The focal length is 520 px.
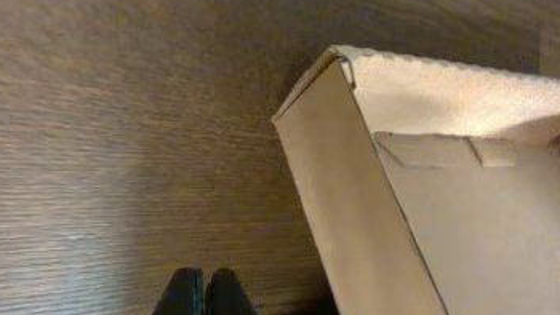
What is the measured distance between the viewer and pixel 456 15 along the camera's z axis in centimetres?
25.9

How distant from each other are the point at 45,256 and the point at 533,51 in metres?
0.27

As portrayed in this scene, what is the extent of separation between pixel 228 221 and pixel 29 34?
3.99 inches

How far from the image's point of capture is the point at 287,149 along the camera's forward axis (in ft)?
0.66

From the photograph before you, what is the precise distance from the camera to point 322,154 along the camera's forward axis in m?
0.18

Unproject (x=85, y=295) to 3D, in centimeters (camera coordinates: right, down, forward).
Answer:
(-6.8, 4.8, 17.9)

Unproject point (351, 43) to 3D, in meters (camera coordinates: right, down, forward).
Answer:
(0.030, -0.049, 0.226)

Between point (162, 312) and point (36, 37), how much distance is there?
0.11 metres

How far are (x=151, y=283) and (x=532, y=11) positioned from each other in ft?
0.80

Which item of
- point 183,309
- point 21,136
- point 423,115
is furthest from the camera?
point 423,115

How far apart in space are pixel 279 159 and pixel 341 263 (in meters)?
0.06

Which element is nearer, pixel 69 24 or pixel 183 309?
pixel 183 309

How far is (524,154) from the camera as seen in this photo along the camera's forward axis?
276 mm

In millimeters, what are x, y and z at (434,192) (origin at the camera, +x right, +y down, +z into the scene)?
(61, 14, 221)

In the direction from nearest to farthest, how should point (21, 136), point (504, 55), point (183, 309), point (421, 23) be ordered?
point (183, 309), point (21, 136), point (421, 23), point (504, 55)

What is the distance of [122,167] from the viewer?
17.7 centimetres

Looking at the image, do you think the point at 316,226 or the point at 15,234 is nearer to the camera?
the point at 15,234

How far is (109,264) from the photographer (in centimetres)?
18.2

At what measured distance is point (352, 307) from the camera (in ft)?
0.57

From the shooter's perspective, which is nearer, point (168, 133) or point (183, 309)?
point (183, 309)

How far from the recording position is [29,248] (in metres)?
0.17

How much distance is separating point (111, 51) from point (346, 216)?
9.4cm

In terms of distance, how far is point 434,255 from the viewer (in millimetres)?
204
